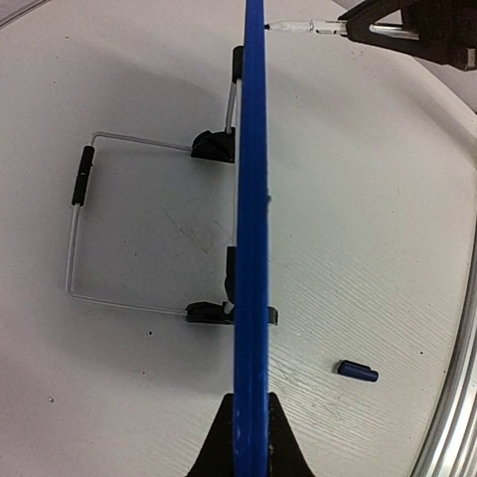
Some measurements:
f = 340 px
<question>How far should the hand move laterally to line up with the white marker @ (323, 27) in inches?</question>
<answer>1.8 inches to the right</answer>
<question>How far in front of the tool tip does the white marker @ (323, 27) sit along the gripper's axis, ignoring sideways offset in inches?</question>
<answer>roughly 6.8 inches</answer>
